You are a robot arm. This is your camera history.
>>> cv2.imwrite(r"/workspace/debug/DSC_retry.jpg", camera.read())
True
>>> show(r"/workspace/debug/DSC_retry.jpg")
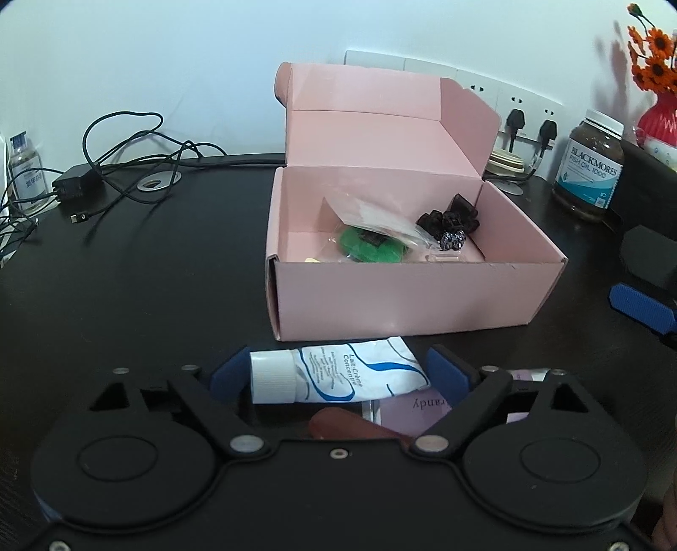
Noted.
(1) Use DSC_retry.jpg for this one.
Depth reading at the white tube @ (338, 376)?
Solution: 0.140 meters
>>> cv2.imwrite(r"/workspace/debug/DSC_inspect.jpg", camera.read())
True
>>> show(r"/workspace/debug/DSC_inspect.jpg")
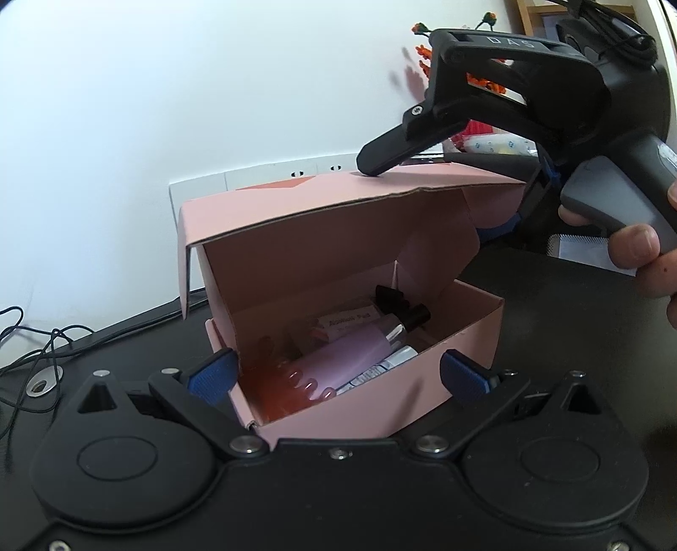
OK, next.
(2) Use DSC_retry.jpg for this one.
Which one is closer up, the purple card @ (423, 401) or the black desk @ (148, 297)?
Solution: the purple card
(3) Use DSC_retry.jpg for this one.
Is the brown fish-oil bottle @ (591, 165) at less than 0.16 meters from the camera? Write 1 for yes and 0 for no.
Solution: 0
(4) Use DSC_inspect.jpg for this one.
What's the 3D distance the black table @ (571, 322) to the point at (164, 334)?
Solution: 0.426 meters
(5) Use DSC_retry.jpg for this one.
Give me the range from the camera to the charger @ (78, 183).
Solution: 0.287 meters
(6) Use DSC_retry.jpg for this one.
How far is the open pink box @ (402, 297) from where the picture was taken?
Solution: 0.158 meters
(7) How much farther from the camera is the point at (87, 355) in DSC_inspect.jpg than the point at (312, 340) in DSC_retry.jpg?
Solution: 0.097 meters
